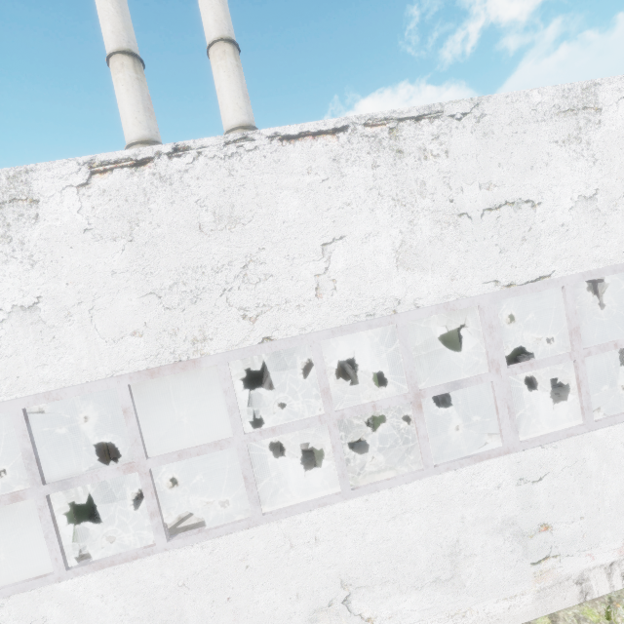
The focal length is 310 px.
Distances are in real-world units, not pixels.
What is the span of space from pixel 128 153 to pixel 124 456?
10.1 m

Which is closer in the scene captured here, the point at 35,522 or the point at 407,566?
the point at 407,566

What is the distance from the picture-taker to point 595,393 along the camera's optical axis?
11258 mm

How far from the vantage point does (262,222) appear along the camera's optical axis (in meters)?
4.21

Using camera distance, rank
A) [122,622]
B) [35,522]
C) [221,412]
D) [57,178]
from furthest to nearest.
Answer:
[221,412] > [35,522] > [122,622] > [57,178]

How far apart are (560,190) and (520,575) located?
5.96 m

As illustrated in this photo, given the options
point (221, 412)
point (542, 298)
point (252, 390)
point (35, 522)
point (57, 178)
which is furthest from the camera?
point (252, 390)

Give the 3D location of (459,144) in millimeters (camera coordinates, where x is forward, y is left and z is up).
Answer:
(4484, -2123, 2403)

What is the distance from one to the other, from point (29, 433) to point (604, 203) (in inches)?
345

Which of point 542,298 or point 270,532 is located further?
point 542,298

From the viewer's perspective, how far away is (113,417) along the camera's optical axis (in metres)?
10.3

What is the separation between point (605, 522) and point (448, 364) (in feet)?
23.8

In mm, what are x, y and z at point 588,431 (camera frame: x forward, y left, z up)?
(4938, -4374, -1890)

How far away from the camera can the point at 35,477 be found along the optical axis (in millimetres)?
4039

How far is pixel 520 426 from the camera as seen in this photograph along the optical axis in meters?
10.1

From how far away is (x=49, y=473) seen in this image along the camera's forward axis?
1012 centimetres

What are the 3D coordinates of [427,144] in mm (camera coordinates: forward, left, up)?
(4430, -1640, 2374)

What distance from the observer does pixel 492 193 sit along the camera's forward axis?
457cm

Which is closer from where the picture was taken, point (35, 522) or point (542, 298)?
point (35, 522)

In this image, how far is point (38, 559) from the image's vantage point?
861 centimetres

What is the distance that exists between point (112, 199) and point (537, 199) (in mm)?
5954

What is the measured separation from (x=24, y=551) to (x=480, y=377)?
13.2 metres

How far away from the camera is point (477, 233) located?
4.57 meters
